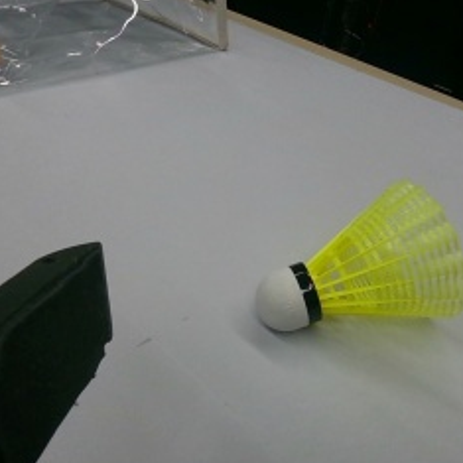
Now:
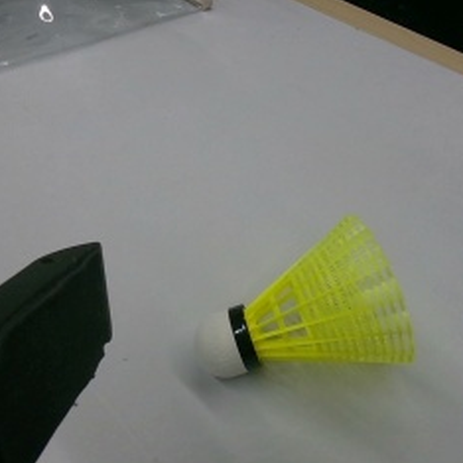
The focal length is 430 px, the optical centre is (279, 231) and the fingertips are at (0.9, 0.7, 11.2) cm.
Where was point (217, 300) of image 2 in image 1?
[269, 265]
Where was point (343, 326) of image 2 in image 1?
[403, 268]
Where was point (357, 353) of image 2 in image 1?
[414, 298]
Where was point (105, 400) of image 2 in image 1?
[169, 353]
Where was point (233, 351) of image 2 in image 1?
[298, 298]
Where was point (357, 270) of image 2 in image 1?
[413, 218]
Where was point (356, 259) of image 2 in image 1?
[410, 209]
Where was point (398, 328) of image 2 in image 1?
[454, 267]
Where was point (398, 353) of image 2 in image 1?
[452, 295]
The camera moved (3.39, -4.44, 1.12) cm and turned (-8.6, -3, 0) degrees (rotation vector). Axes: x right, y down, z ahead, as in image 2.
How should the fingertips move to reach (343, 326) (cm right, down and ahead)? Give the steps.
Same point in image 1: (403, 268)
Lens distortion: small
Without the rotation = (403, 268) rotated by (8.6, 3, 0) degrees = (428, 203)
Parallax in y = 203 − 326 = -123 px
Pixels from centre = 203 − 231 = -28 px
Depth = (focal length × move down − pixels from centre × move ahead) ÷ parallax = (430 × (-4.44) − (-28) × 1.12) ÷ (-123) = (-1909.2 − (-31.36)) ÷ (-123) = -1877.84 ÷ (-123) = 15.3 cm
Right of the camera = (x − centre x) × depth ÷ focal length = (343 − 279) × 15.3 ÷ 430 = 2.3 cm
Down from the camera = (y − centre y) × depth ÷ focal length = (326 − 231) × 15.3 ÷ 430 = 3.4 cm
Offset = (right, down, depth) − fingertips = (2.3, 3.4, 15.3) − (0.9, 0.7, 11.2) = (1.4, 2.7, 4.1) cm
Would closing now pinch that exact spot? no
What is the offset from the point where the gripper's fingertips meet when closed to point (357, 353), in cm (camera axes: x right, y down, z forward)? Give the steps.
Same point in image 1: (414, 298)
Lens distortion: small
Without the rotation = (414, 298) rotated by (8.6, 3, 0) degrees = (437, 234)
Parallax in y = 234 − 353 = -119 px
Pixels from centre = 234 − 231 = 3 px
Depth = (focal length × move down − pixels from centre × move ahead) ÷ parallax = (430 × (-4.44) − 3 × 1.12) ÷ (-119) = (-1909.2 − 3.36) ÷ (-119) = -1912.56 ÷ (-119) = 16.1 cm
Right of the camera = (x − centre x) × depth ÷ focal length = (357 − 279) × 16.1 ÷ 430 = 2.9 cm
Down from the camera = (y − centre y) × depth ÷ focal length = (353 − 231) × 16.1 ÷ 430 = 4.6 cm
Offset = (right, down, depth) − fingertips = (2.9, 4.6, 16.1) − (0.9, 0.7, 11.2) = (2.0, 3.9, 4.9) cm
Would closing now pinch that exact spot? no
